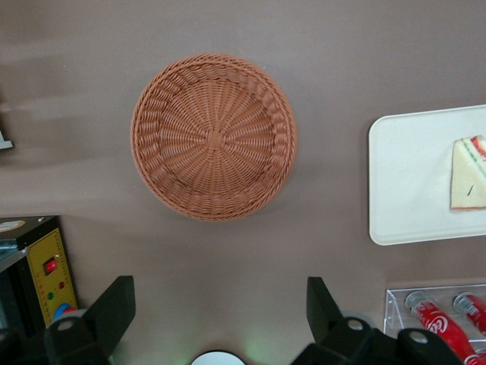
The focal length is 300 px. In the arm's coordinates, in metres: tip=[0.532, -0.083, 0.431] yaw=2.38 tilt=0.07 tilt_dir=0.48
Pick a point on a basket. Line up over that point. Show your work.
Basket: at (213, 137)
Where the gripper would land: (242, 164)
Error right in the image: about -0.053 m
Error up in the image: about 0.053 m
Image right, in the arm's axes = (cos(yaw), sin(yaw)) = (cos(2.38), sin(2.38)) = (-0.724, 0.690)
Image up, in the arm's axes = (-sin(yaw), cos(yaw)) = (-0.690, -0.724)
Move = error right * image right + error up * image up = -0.053 * (-0.724, 0.690) + 0.053 * (-0.690, -0.724) = (0.002, -0.075) m
Target = tip + move = (0.532, -0.083) + (0.002, -0.075) = (0.534, -0.158) m
Distance to move = sqrt(0.002^2 + (-0.075)^2) = 0.075 m
Lined up before the move (within 0.02 m)? 0.075 >= 0.02, so no
